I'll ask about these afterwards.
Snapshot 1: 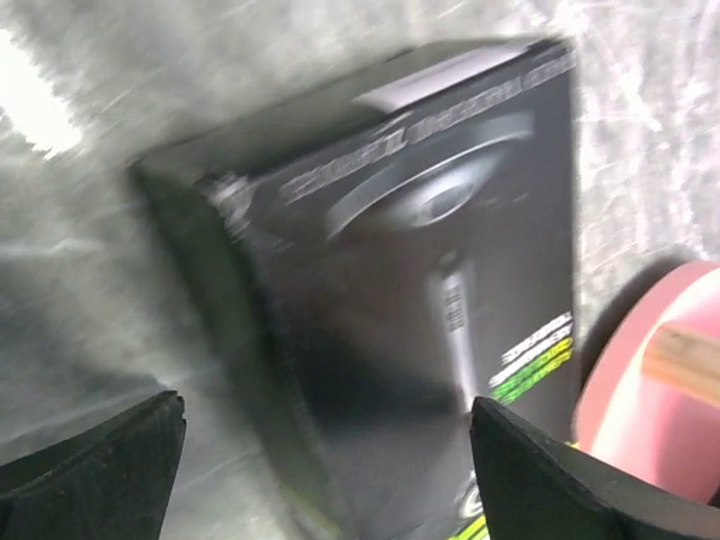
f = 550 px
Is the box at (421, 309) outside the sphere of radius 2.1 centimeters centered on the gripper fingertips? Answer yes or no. yes
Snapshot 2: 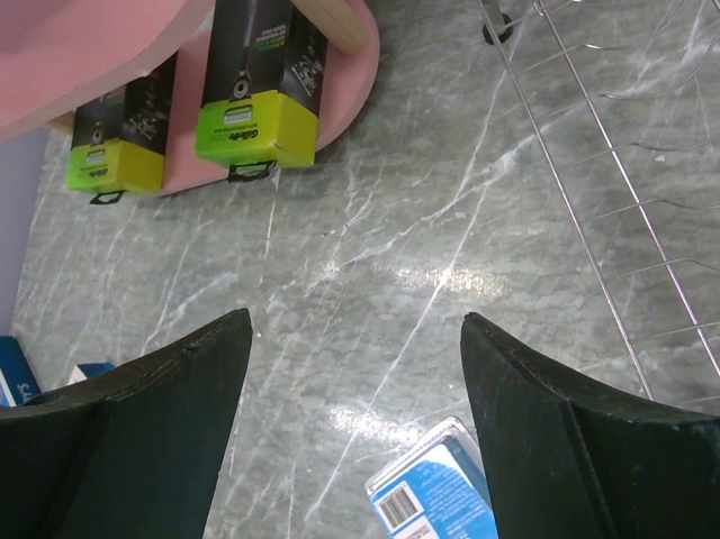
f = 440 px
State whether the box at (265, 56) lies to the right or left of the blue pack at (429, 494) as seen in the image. left
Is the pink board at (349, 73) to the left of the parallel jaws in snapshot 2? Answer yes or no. yes
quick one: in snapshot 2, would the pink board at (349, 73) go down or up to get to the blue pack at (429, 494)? down
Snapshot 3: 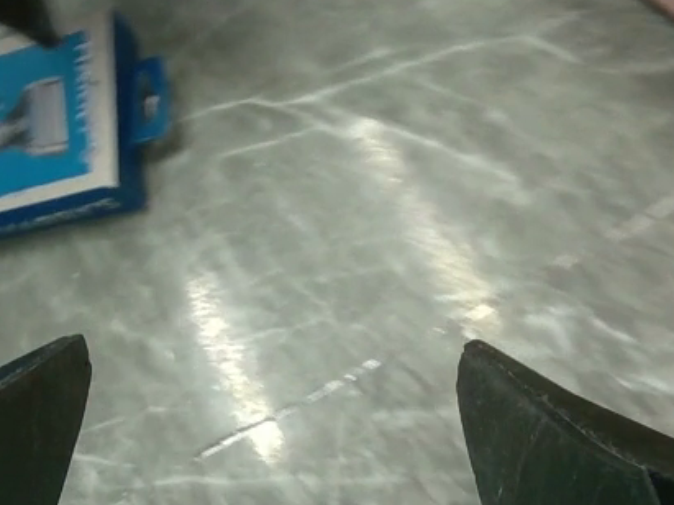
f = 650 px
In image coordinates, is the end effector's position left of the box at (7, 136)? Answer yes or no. no
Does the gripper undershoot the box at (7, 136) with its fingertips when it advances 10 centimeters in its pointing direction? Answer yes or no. yes
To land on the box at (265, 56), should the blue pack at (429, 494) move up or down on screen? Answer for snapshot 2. up
